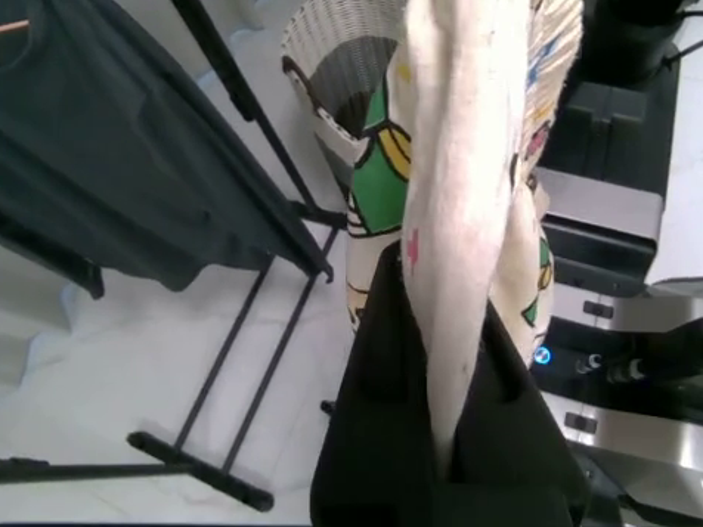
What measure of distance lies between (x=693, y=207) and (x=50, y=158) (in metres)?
1.283

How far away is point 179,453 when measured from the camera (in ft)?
3.874

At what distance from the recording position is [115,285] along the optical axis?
1418 millimetres

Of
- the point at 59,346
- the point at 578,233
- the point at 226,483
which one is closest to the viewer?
the point at 578,233

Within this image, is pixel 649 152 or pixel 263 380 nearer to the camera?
pixel 649 152

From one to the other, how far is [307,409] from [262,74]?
1170 millimetres

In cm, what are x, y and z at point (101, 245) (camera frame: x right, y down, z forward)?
(-40.4, -2.8, 79.6)

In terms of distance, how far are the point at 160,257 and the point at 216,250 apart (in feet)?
0.316

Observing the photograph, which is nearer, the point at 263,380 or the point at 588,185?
the point at 588,185

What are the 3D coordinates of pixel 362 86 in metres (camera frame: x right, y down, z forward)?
(0.034, -0.490, 1.328)

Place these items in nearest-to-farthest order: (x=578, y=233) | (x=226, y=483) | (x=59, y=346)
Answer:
(x=578, y=233) < (x=226, y=483) < (x=59, y=346)

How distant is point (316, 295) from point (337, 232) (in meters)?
0.189

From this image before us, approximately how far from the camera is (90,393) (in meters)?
1.310

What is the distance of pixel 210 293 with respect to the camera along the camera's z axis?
4.423 ft

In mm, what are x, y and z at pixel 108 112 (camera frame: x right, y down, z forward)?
(-282, -175, 572)

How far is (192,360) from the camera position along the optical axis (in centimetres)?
127.9

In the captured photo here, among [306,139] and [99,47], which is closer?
[99,47]

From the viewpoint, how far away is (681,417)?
357 millimetres

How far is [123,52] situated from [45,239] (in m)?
0.408

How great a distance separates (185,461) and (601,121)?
1135mm

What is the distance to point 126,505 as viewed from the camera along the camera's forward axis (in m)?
1.170

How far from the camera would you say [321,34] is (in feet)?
3.812

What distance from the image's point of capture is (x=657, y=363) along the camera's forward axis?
1.163 ft
